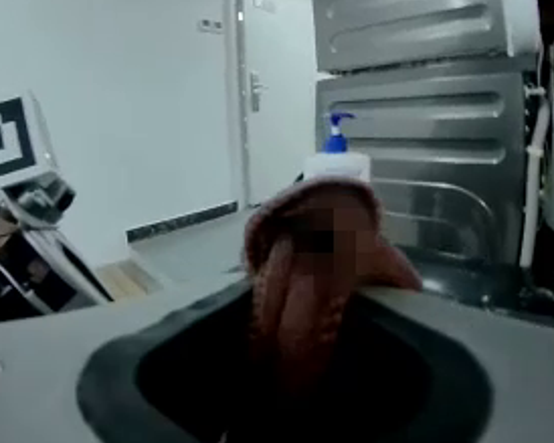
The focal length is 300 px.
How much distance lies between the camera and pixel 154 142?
193.5cm

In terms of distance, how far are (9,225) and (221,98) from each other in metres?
2.292

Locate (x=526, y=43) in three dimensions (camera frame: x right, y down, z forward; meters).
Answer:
(0.510, -0.318, 0.434)

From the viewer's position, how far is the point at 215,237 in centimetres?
209.1

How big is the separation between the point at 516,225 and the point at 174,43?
2.168 m

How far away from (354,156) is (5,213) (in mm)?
378

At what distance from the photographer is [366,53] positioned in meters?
0.627

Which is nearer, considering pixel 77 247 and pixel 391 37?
pixel 391 37

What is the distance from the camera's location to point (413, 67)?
1.882 ft

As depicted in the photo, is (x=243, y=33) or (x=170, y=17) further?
(x=243, y=33)

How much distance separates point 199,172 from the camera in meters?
2.240

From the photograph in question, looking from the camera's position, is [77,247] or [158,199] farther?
[158,199]

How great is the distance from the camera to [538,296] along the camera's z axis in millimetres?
287

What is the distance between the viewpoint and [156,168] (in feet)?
6.529

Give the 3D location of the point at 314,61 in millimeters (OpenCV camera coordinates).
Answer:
(396, -1636, 2846)

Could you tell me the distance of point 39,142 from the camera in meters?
0.160

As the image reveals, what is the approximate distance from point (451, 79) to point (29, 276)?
70.6cm

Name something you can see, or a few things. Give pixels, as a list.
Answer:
- cloth (308, 266)
